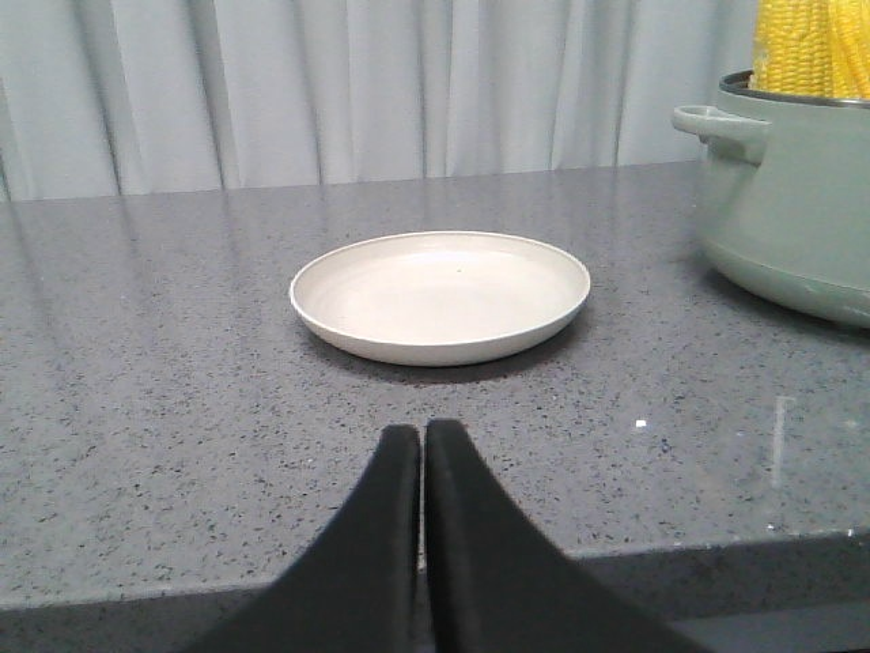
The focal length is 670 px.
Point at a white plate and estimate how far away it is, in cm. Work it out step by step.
Position in the image: (430, 298)
Endpoints: (291, 298), (585, 298)
Size in the image = 585 - 291 = 294 px
True size ≈ 18.7 cm
Depth = focal length × true size / size in the image = 670 × 18.7 / 294 = 42.6 cm
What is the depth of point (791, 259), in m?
0.394
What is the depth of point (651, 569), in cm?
26.1
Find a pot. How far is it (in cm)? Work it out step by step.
Position in the image: (783, 196)
Endpoints: (771, 93), (771, 299)
Size in the image = 299 - 93 = 206 px
True size ≈ 12.3 cm
Depth = focal length × true size / size in the image = 670 × 12.3 / 206 = 40.0 cm
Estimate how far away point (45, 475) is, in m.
0.319
